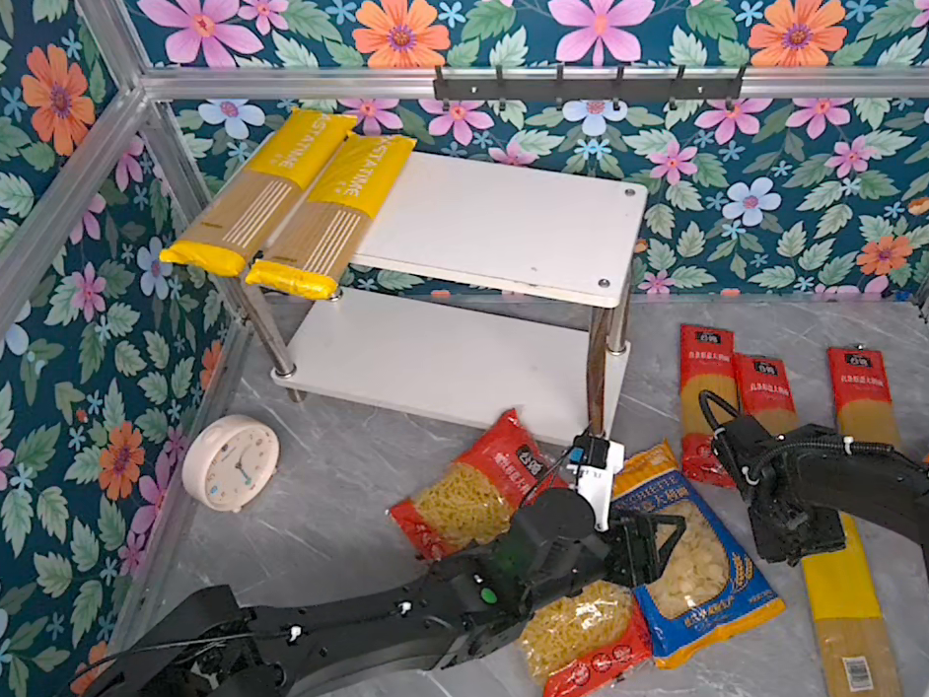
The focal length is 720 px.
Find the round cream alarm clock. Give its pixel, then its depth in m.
(229, 462), 0.937 m
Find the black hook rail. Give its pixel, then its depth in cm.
(499, 88), 94.2 cm
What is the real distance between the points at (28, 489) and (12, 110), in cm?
40.7
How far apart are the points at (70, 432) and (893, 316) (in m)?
1.209
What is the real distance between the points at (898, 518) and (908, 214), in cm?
72.5
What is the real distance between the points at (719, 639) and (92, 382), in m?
0.838
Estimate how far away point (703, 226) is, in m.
1.164
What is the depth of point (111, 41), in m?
0.893
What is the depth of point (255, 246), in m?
0.791
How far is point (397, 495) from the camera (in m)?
0.998
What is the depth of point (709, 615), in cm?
86.2
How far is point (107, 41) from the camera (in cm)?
89.2
